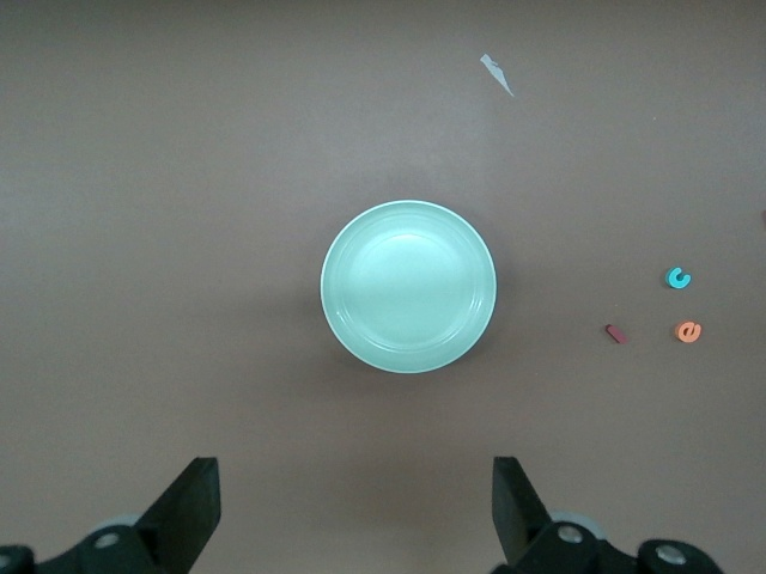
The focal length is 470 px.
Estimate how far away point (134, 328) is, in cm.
56.4
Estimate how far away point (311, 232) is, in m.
0.540
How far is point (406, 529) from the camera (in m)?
0.602
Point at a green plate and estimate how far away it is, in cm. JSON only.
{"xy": [408, 287], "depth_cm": 54.1}
